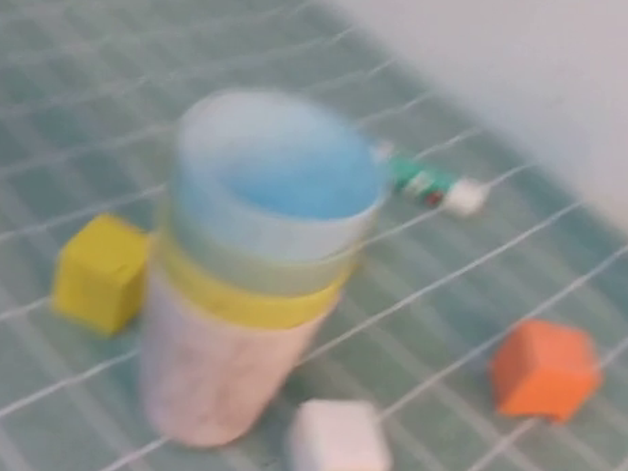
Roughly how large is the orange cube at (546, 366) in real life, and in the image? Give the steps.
Physical size ≈ 4.9 cm
Edges: (541, 414), (552, 322)
Size in the image = √((552 - 541)² + (414 - 322)²) = 93 px
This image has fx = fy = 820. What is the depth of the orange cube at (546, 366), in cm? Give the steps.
Depth = focal length · physical size / size in the image = 820 · 4.9 / 93 = 43.2 cm
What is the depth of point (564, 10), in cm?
59.1
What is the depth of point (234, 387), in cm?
33.9
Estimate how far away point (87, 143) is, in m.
0.505
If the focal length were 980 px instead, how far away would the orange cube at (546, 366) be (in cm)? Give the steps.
Depth = focal length · physical size / size in the image = 980 · 4.9 / 93 = 51.6 cm
